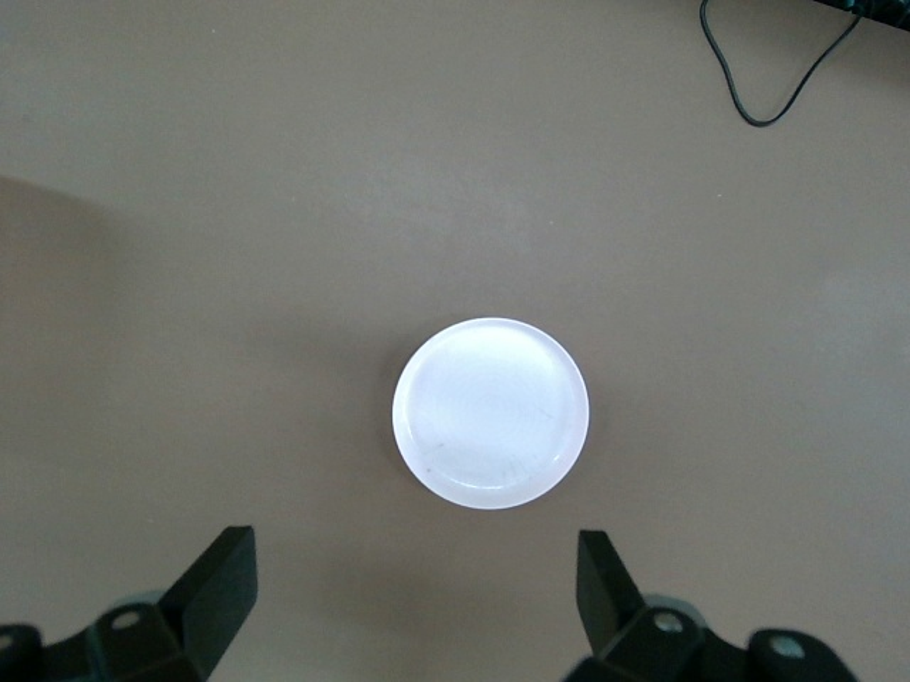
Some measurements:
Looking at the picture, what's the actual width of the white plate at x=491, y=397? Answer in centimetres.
About 18.6 cm
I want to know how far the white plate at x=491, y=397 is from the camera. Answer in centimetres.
About 52.8 cm
